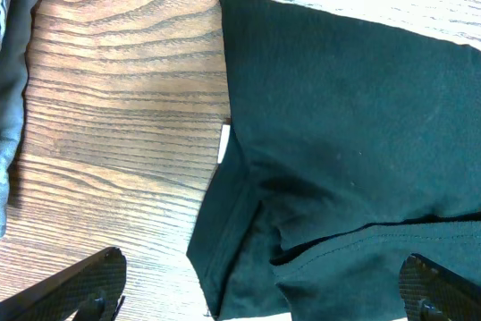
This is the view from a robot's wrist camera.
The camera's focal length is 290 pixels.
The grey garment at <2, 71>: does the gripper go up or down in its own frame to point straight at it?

Move up.

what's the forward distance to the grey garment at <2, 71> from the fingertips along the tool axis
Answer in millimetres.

The grey garment at <2, 71>: 98 millimetres.

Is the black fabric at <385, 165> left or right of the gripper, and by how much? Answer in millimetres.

It's 75 millimetres to the right.

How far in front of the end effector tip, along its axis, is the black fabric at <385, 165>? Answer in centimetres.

8.9 centimetres forward.

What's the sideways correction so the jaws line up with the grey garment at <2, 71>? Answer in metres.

Approximately 0.149 metres to the left.

